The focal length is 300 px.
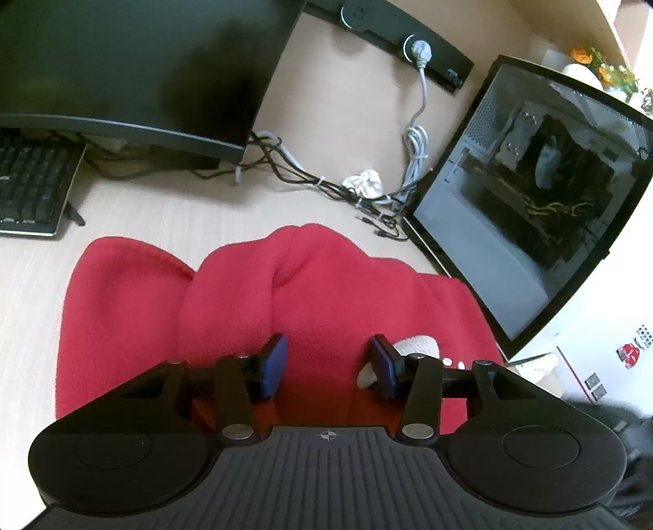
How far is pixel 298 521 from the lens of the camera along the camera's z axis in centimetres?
3.7

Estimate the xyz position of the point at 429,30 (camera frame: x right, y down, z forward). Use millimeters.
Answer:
(162, -388, 359)

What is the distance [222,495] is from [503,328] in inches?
15.97

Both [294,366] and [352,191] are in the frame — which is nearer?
[294,366]

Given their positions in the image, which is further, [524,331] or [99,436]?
[524,331]

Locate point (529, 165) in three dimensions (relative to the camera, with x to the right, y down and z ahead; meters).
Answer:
(0.279, -0.147, 0.339)

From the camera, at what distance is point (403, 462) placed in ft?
0.17

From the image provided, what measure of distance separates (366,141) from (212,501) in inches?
20.61

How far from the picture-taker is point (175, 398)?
0.07 metres

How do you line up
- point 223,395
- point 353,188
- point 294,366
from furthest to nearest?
point 353,188, point 294,366, point 223,395

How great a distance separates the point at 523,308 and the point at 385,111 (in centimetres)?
37.1

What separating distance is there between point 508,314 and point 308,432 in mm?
379

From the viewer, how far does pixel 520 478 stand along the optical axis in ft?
0.13

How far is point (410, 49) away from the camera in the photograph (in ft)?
1.22

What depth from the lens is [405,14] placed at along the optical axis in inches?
13.14

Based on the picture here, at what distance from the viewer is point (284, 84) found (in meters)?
0.39

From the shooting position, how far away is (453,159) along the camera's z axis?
1.514ft

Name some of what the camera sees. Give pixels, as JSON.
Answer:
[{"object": "desk", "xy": [171, 211]}]
